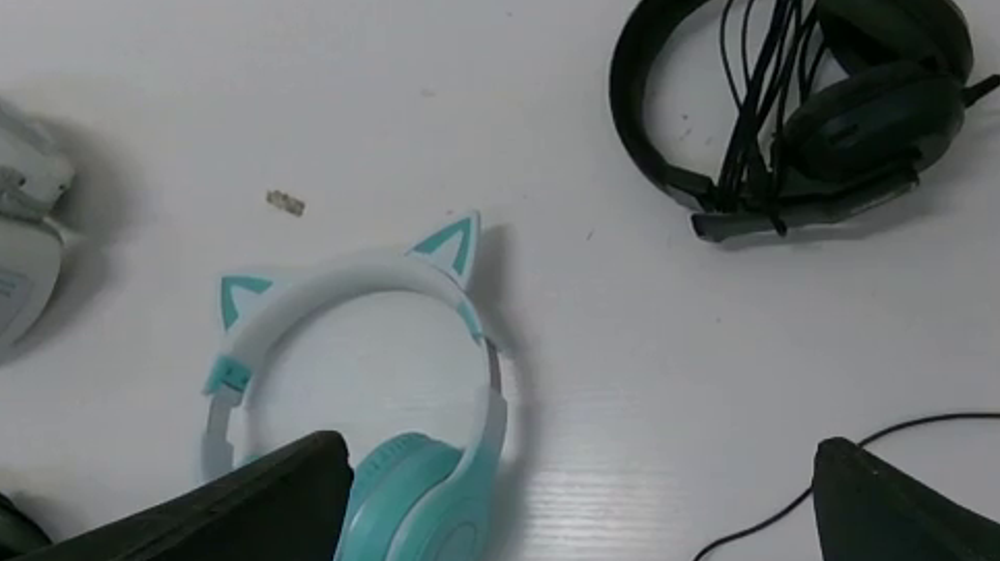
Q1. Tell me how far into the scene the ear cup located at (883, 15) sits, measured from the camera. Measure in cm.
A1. 38.8 cm

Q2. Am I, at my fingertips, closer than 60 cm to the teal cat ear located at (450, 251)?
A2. yep

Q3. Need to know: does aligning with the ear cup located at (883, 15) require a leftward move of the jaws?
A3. nope

